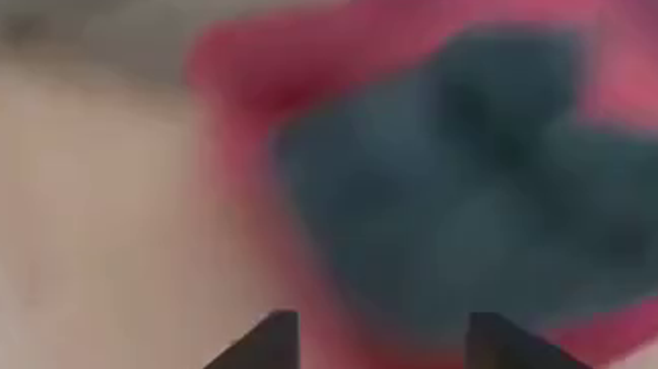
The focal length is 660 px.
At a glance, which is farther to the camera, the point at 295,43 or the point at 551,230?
the point at 295,43

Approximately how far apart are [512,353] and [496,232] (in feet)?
0.462

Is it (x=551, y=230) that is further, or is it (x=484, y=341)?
(x=551, y=230)

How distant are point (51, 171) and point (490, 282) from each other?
20.2cm

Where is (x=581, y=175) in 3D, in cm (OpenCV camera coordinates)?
(8.9, -0.3, 23.3)

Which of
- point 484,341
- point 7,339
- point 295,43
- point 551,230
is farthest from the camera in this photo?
point 295,43

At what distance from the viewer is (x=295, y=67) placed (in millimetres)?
310

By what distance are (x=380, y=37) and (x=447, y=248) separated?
5.49 inches

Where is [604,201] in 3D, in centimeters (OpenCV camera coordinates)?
(9.6, 0.6, 22.9)

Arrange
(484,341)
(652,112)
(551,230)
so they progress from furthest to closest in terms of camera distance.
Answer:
(652,112), (551,230), (484,341)

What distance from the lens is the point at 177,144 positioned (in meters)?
0.323

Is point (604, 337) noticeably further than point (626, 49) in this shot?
No

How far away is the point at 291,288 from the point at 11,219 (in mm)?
125

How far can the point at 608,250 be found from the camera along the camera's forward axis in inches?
8.89

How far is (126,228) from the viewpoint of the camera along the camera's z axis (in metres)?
0.294

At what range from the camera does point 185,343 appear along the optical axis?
271 millimetres

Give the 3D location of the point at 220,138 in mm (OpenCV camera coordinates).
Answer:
(-54, -22, 329)

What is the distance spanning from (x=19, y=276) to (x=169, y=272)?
61 mm

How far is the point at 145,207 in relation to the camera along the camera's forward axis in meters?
0.302

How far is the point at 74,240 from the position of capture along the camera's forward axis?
286 millimetres

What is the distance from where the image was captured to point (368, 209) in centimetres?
23.0

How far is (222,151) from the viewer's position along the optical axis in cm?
32.5

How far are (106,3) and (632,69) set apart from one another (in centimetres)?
26.7
